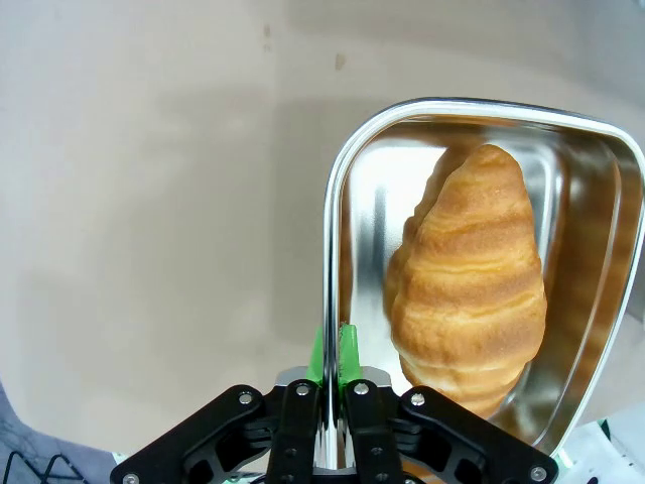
Input: how far between pixel (320, 66) and pixel (77, 439)
Report lengths in mm. No need to be exact.
Output: about 468 mm
Input: How far back from the lens is pixel (360, 417)? Report lengths in mm. No need to be exact.
Output: about 92 mm
Input: Compared with pixel (59, 296), is pixel (77, 439) closer to the camera? True or false?
Output: false
Input: closest to cam between pixel (326, 107) and pixel (220, 323)?
Output: pixel (326, 107)
Input: distance camera pixel (320, 66)
Report lengths in mm. No need to be exact.
Output: about 244 mm
Input: distance from camera to pixel (302, 390)? Report lengths in mm. No need to be exact.
Output: about 105 mm
